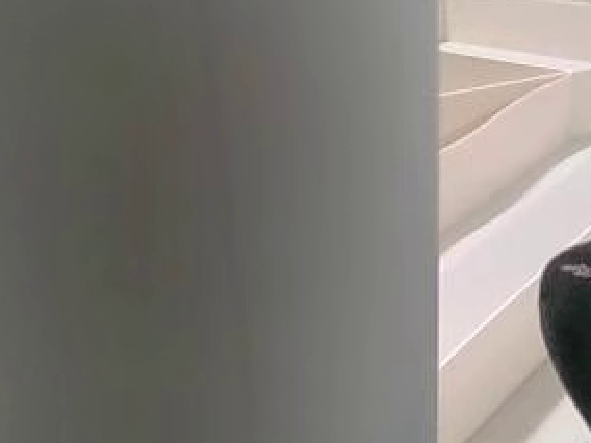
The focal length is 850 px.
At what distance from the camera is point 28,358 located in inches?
2.07

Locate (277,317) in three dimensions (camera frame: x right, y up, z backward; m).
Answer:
(-0.001, -0.006, -0.055)

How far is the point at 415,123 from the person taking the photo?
5.8cm

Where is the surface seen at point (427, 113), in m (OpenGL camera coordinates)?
(0.009, 0.008, -0.059)

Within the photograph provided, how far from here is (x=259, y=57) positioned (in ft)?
0.165

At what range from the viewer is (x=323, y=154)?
2.12 inches

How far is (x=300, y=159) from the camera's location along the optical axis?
0.053 m

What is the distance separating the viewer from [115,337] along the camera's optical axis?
52 mm

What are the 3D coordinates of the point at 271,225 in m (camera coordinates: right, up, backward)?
(-0.002, 0.000, -0.053)

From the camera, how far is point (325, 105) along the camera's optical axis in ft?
0.174

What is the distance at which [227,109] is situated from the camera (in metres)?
0.051

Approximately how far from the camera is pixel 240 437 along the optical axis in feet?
0.182
